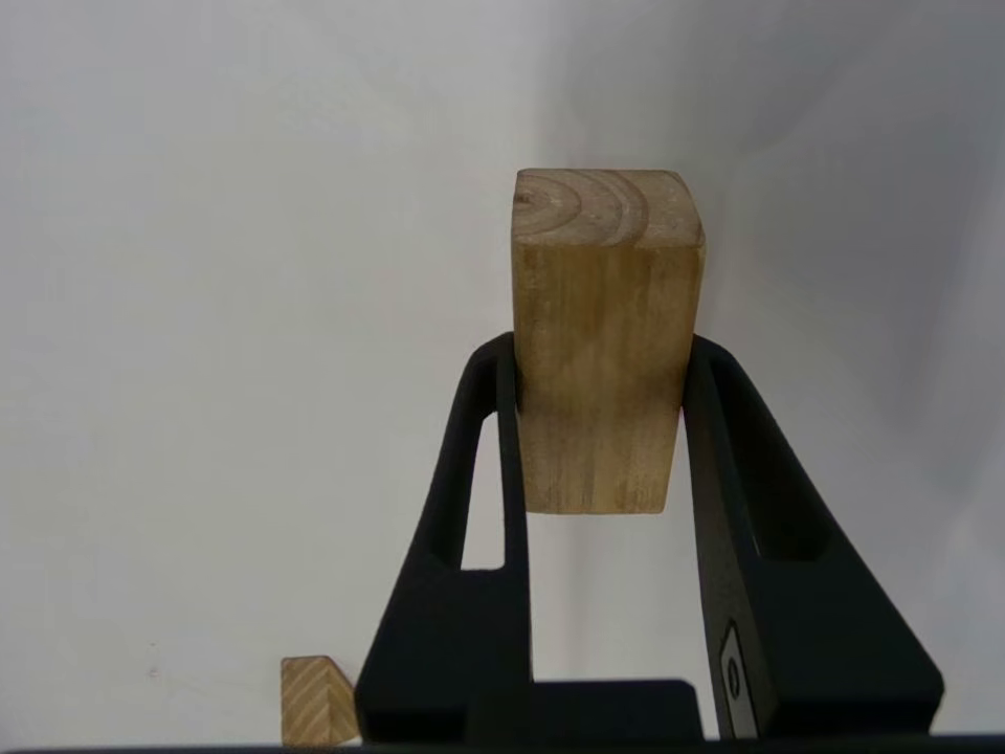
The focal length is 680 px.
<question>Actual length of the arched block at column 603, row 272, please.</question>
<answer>Based on the photo, the length of the arched block at column 603, row 272 is estimated at 2.5 in.</answer>
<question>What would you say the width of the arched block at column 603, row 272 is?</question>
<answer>In reality, the arched block at column 603, row 272 is 1.1 in wide.</answer>
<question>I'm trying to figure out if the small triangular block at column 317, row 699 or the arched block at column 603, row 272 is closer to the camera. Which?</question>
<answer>When the small triangular block at column 317, row 699 and the arched block at column 603, row 272 are compared by distance to the camera, the closer is the arched block.</answer>
